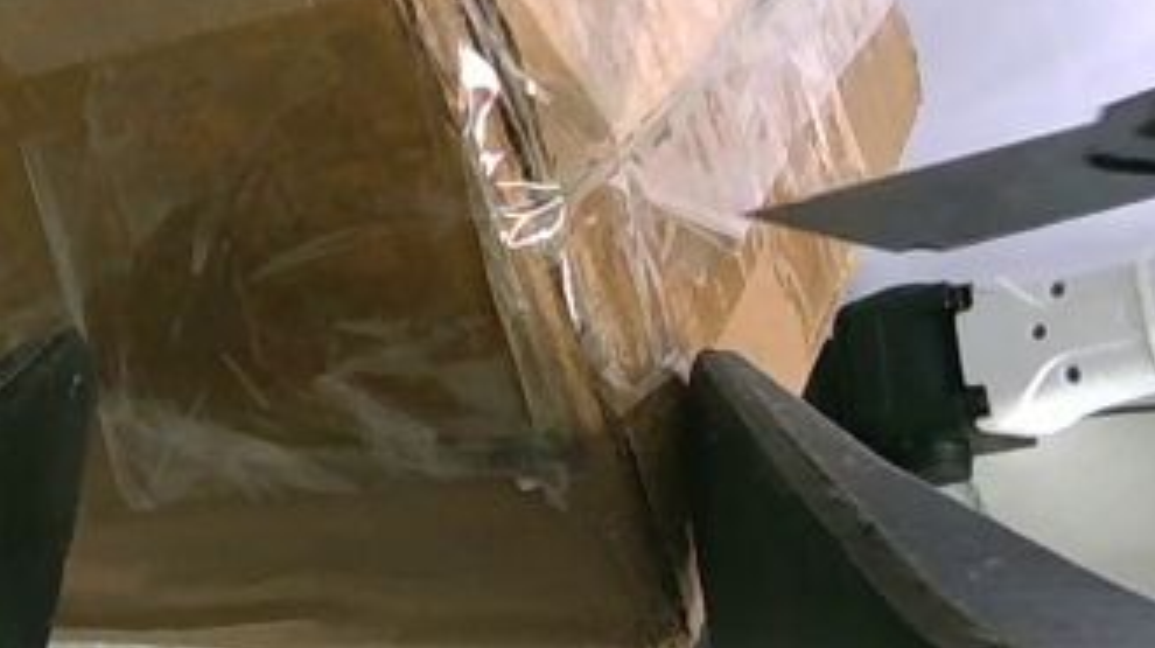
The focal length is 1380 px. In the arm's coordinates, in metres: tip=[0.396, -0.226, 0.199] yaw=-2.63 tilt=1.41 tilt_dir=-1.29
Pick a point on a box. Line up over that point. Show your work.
Box: pixel (362, 64)
Spot straight below the gripper: (378, 374)
Gap right in the picture ≈ -0.035 m
Gap up in the picture ≈ 0.014 m
Picture right, in the arm's axes = (cos(yaw), sin(yaw)) = (cos(-2.63), sin(-2.63)) = (-0.872, -0.490)
Picture up, in the arm's axes = (-sin(yaw), cos(yaw)) = (0.490, -0.872)
Move = gap right × picture right + gap up × picture up = -0.035 × (-0.872, -0.490) + 0.014 × (0.490, -0.872) = (0.037, 0.005) m
New position = tip + move = (0.396, -0.226) + (0.037, 0.005) = (0.433, -0.221) m
Length of the move = √(0.037² + 0.005²) = 0.037 m
Lined up before moving (within 0.02 m)? 0.037 ≥ 0.02, so no
